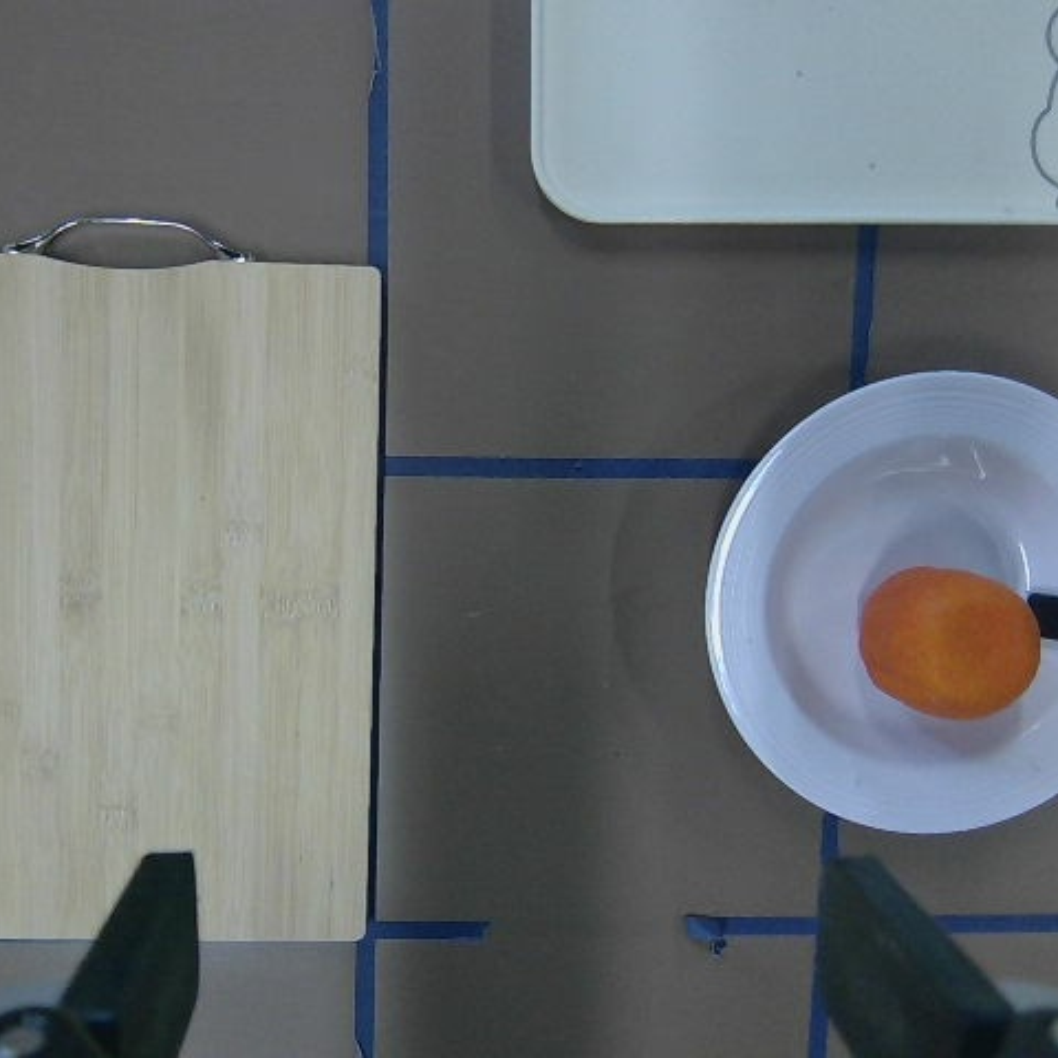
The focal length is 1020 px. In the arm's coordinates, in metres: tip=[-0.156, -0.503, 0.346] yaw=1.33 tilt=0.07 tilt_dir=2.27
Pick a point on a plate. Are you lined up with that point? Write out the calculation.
Plate: at (937, 468)
Where the gripper would land: (412, 609)
Offset right in the image ≈ 0.257 m
Offset up in the image ≈ 0.064 m
Image right, in the arm's axes = (cos(yaw), sin(yaw)) = (cos(1.33), sin(1.33)) = (0.238, 0.971)
Image up, in the arm's axes = (-sin(yaw), cos(yaw)) = (-0.971, 0.238)
Move = offset right × image right + offset up × image up = 0.257 × (0.238, 0.971) + 0.064 × (-0.971, 0.238) = (-0.001, 0.265) m
Target = tip + move = (-0.156, -0.503) + (-0.001, 0.265) = (-0.157, -0.238) m
Distance to move = √((-0.001)² + 0.265²) = 0.265 m
Lined up (within 0.02 m)? 0.265 ≥ 0.02, so no
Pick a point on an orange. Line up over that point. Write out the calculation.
Orange: at (951, 640)
Where the gripper would land: (412, 609)
Offset right in the image ≈ 0.239 m
Offset up in the image ≈ -0.012 m
Image right, in the arm's axes = (cos(yaw), sin(yaw)) = (cos(1.33), sin(1.33)) = (0.238, 0.971)
Image up, in the arm's axes = (-sin(yaw), cos(yaw)) = (-0.971, 0.238)
Move = offset right × image right + offset up × image up = 0.239 × (0.238, 0.971) + (-0.012) × (-0.971, 0.238) = (0.069, 0.229) m
Target = tip + move = (-0.156, -0.503) + (0.069, 0.229) = (-0.087, -0.274) m
Distance to move = √(0.069² + 0.229²) = 0.239 m
Lined up before the move (within 0.02 m)? 0.239 ≥ 0.02, so no
